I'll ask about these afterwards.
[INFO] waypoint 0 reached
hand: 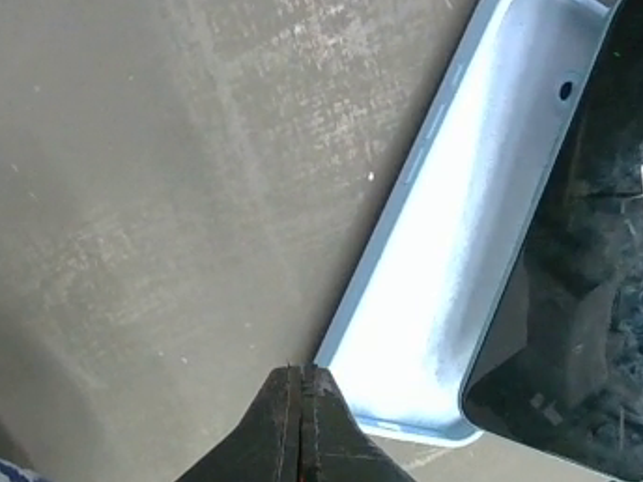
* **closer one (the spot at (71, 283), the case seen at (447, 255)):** The spot at (71, 283).
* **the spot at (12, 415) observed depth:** 8.1 inches.
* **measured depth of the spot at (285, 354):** 9.2 inches.
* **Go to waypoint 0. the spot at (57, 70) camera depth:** 7.0 inches.
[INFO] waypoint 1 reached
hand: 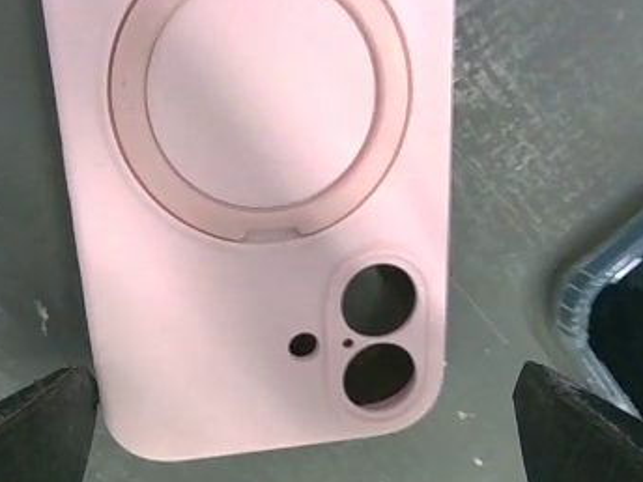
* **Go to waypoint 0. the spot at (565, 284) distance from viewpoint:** 8.8 inches.
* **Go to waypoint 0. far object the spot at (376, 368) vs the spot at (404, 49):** The spot at (376, 368).
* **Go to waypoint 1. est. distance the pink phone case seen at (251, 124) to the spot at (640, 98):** 3.5 inches.
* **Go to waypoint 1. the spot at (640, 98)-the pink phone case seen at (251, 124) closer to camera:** The pink phone case seen at (251, 124).
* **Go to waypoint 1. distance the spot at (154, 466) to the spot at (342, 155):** 3.3 inches.
